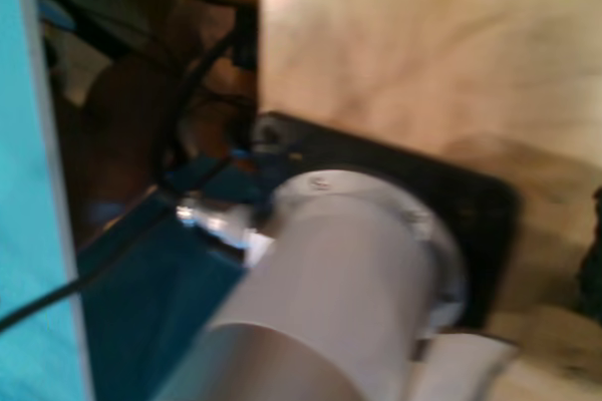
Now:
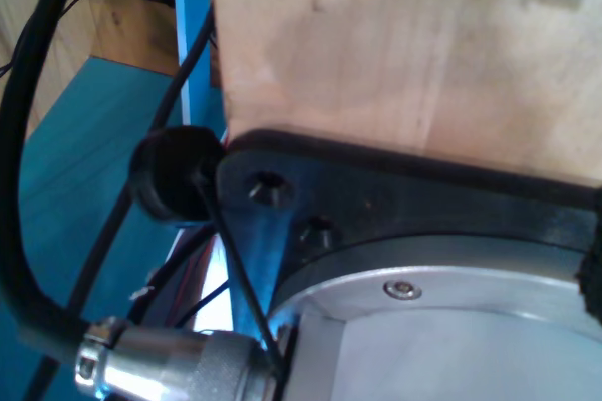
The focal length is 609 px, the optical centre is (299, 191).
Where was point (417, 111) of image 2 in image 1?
[327, 104]
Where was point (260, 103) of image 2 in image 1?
[272, 97]
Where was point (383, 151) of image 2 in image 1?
[316, 122]
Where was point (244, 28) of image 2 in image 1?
[269, 65]
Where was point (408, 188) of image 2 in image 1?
[322, 137]
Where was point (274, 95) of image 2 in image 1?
[277, 93]
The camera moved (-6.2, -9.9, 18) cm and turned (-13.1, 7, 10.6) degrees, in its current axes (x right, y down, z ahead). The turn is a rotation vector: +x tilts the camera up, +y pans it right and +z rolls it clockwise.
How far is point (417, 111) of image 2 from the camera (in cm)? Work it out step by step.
Same point in image 1: (327, 104)
Lens distortion: small
Corrected for the turn = (327, 104) rotated by (13.1, -7, -10.6) degrees = (221, -42)
Parallax in x = 221 − 417 = -196 px
Pixels from centre = 221 − 299 = -78 px
Depth = (focal length × move right − pixels from centre × move ahead) ÷ parallax = (609 × (-6.2) − (-78) × 18) ÷ (-196) = (-3775.8 − (-1404)) ÷ (-196) = -2371.8 ÷ (-196) = 12.1 cm
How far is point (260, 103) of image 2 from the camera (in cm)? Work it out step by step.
Same point in image 1: (272, 97)
Lens distortion: small
Corrected for the turn = (272, 97) rotated by (13.1, -7, -10.6) degrees = (161, -41)
Parallax in y = -41 − 103 = -144 px
Pixels from centre = -41 − 191 = -232 px
Depth = (focal length × move down − pixels from centre × move ahead) ÷ parallax = (609 × (-9.9) − (-232) × 18) ÷ (-144) = (-6029.1 − (-4176)) ÷ (-144) = -1853.1 ÷ (-144) = 12.9 cm
